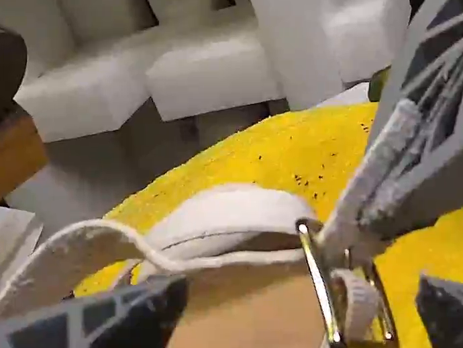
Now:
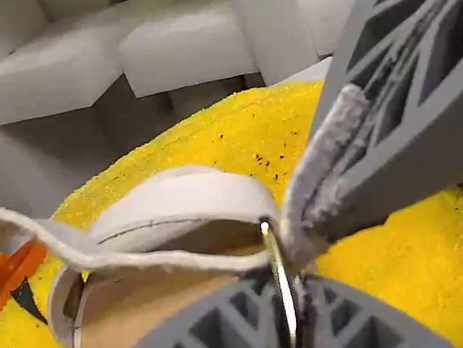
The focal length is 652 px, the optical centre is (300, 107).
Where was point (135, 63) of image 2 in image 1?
[162, 88]
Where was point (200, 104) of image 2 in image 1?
[232, 127]
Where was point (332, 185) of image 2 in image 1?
[389, 188]
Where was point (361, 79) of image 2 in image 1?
[415, 95]
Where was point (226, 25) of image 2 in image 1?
[252, 52]
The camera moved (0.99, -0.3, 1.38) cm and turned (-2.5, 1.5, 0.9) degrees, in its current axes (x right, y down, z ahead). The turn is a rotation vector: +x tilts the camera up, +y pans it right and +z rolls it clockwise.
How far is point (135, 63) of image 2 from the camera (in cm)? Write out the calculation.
In image 1: (162, 88)
Lens distortion: small
With the camera's turn undone = (162, 88) rotated by (2.5, -1.5, -0.9) degrees = (143, 62)
Shift in x = 143 − 135 = 8 px, too small to triangulate
Estimated depth ≈ 99.2 cm
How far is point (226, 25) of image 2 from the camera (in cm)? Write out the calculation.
In image 1: (252, 52)
Lens distortion: small
With the camera's turn undone = (252, 52) rotated by (2.5, -1.5, -0.9) degrees = (233, 24)
Shift in x = 233 − 226 = 7 px, too small to triangulate
Estimated depth ≈ 91.7 cm
